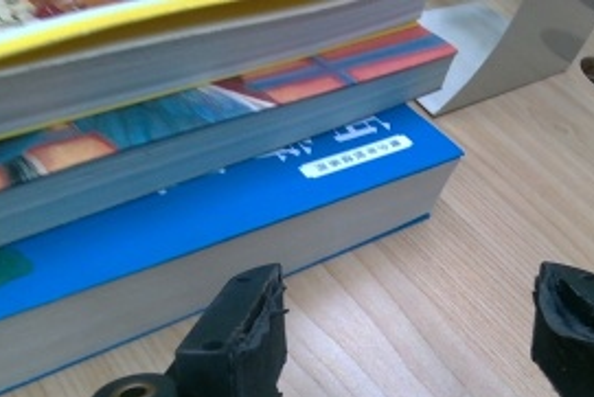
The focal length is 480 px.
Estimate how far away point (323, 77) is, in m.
0.161
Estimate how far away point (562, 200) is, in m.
0.242
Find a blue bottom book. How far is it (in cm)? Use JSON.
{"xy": [84, 286], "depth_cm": 11.8}
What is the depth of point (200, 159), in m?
0.143
